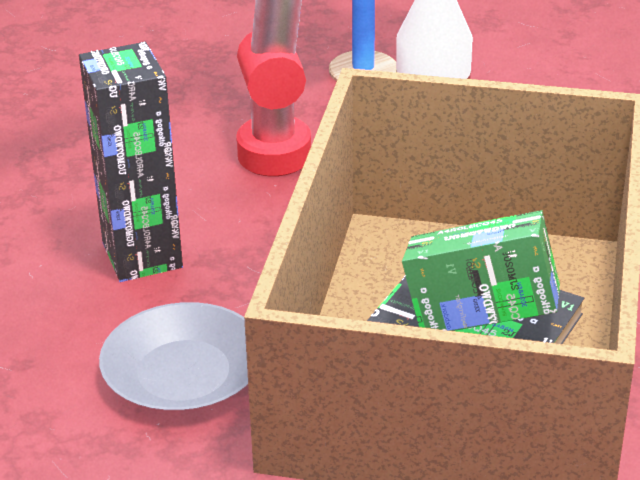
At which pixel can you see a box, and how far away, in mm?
[132, 159], 1395 mm

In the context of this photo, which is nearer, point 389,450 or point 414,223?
point 389,450

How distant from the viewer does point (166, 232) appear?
145.6 cm

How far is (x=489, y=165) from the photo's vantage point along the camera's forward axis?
1486 mm

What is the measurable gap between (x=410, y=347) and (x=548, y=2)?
0.928 m

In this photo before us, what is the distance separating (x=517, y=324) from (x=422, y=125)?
233 millimetres

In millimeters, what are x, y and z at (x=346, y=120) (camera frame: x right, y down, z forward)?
(26, -117, 1450)

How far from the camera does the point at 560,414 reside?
3.757 feet

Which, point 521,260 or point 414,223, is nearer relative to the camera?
point 521,260

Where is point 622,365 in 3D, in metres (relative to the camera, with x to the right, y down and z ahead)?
(0.226, 0.094, 1.105)

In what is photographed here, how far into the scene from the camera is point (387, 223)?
5.053 ft

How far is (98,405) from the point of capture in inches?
52.17

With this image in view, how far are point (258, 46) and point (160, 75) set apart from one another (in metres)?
0.214

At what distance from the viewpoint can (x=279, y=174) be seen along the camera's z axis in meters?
1.615

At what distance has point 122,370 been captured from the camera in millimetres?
1346

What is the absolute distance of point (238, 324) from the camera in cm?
138.3

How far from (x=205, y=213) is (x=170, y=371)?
0.258 m

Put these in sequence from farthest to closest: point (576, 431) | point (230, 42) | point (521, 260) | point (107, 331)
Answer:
1. point (230, 42)
2. point (107, 331)
3. point (521, 260)
4. point (576, 431)
